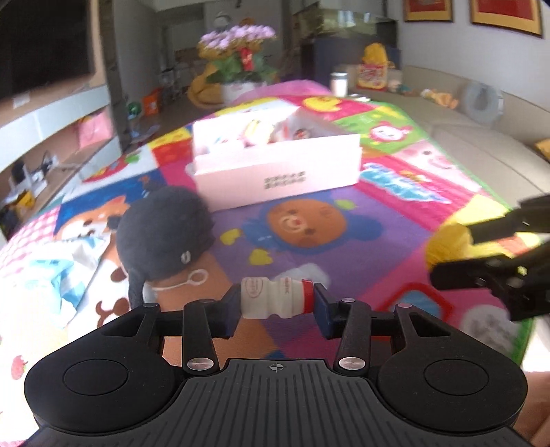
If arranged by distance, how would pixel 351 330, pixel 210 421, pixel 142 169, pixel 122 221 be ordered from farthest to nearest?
pixel 142 169 → pixel 122 221 → pixel 351 330 → pixel 210 421

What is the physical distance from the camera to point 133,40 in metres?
2.853

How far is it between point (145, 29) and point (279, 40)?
276.4 centimetres

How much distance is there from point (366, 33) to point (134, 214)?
9.686ft

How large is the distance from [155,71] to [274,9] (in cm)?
290.7

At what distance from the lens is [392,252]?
0.223 m

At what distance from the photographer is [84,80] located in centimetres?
147.7

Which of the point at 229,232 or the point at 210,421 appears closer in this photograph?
the point at 210,421

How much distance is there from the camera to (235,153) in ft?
0.853

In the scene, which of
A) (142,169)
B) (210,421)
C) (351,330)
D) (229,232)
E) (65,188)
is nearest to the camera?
(210,421)

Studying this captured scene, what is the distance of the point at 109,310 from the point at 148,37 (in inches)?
215.22

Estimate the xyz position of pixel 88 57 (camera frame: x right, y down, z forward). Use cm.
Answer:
(-164.2, -148.9, 142.3)

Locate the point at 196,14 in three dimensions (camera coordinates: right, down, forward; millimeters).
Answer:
(-1765, -4756, 4097)

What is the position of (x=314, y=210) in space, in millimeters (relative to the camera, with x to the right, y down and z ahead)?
(43, -18, 284)

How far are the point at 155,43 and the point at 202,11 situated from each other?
51.31 inches

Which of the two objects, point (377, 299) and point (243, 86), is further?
point (243, 86)

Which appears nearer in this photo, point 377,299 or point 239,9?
point 377,299

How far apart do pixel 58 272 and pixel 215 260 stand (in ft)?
0.486

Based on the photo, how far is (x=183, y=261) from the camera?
18.5 cm

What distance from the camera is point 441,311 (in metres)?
0.164

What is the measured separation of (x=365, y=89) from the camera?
1.775 m

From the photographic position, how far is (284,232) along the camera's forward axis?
256 millimetres

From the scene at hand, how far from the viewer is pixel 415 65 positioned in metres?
1.837
